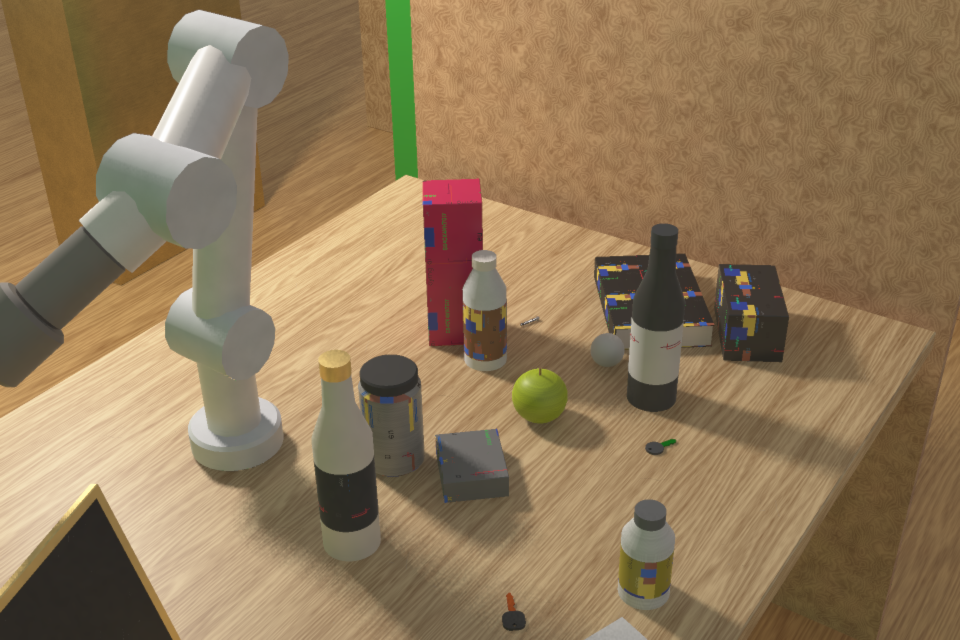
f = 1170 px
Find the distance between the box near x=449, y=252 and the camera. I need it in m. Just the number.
1.46

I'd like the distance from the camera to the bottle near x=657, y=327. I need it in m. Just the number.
1.34

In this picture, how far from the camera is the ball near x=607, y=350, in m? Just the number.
1.46

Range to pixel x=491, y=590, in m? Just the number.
1.16

